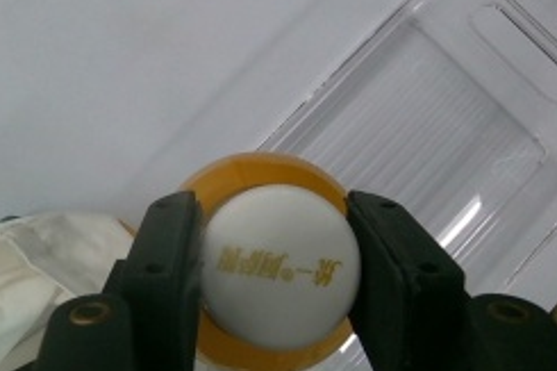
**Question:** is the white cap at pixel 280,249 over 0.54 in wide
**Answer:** Yes

